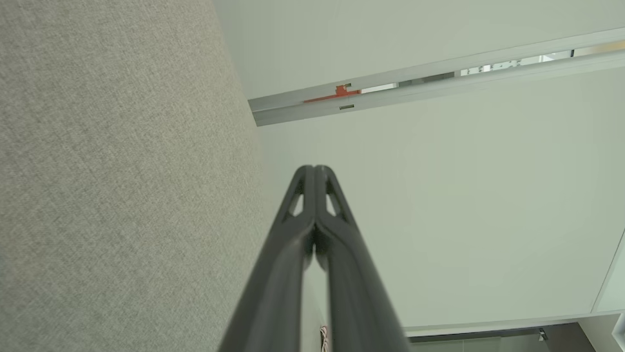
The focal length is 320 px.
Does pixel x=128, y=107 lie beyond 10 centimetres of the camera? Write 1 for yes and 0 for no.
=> 1
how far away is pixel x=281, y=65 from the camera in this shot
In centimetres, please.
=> I'd say 70.7 centimetres.
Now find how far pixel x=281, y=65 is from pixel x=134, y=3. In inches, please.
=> That's roughly 20.0 inches.
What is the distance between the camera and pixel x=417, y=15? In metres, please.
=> Roughly 0.629 metres from the viewpoint.
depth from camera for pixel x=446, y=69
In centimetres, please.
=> The camera is 68.5 centimetres from pixel x=446, y=69.
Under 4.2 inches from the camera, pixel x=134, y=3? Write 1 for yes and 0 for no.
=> 0
